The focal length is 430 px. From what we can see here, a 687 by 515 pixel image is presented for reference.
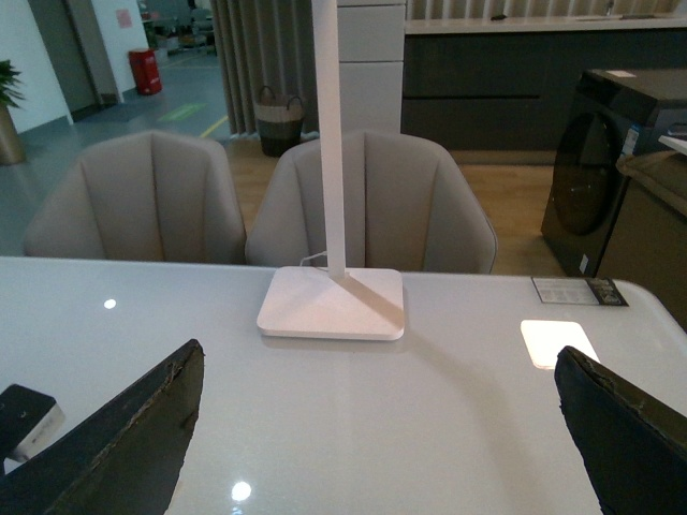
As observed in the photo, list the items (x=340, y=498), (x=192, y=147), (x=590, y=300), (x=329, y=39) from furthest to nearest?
(x=192, y=147) → (x=590, y=300) → (x=329, y=39) → (x=340, y=498)

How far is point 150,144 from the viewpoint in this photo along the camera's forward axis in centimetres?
94.4

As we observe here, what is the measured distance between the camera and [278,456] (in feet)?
1.618

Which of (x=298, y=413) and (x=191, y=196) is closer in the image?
(x=298, y=413)

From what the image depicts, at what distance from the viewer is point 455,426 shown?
0.523 meters

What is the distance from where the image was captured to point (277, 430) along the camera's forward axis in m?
0.522

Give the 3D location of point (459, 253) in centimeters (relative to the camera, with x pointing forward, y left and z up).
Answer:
(86.7, -23.5, 1.8)

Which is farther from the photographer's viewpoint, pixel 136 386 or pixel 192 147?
pixel 192 147

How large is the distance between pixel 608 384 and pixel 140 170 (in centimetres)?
103.2

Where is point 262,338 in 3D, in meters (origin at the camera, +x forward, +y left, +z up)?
(0.661, 0.126, -0.117)

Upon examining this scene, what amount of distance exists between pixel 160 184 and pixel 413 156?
564 millimetres

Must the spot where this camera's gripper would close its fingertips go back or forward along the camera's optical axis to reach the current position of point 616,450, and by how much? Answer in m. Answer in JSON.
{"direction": "back", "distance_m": 0.021}

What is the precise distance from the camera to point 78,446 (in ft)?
0.220

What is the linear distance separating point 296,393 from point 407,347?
17.9 centimetres

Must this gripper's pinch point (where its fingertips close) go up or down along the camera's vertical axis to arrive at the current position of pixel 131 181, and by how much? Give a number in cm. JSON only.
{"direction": "up", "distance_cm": 20.4}

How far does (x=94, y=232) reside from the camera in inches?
38.61

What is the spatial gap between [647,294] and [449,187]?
401mm

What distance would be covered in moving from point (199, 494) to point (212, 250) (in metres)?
0.602

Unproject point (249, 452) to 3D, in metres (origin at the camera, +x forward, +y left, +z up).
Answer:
(0.498, 0.110, -0.222)

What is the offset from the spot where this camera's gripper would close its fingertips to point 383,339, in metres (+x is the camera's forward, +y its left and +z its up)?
(0.550, -0.053, -0.094)

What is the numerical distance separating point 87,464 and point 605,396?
3.56 inches

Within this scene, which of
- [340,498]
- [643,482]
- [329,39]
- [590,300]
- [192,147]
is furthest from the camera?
[192,147]

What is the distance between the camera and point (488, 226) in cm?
84.5

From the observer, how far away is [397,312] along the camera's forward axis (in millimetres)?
685

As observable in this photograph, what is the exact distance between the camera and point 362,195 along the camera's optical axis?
3.010 ft

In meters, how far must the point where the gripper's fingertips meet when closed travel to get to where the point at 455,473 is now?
0.444

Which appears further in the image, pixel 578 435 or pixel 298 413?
pixel 298 413
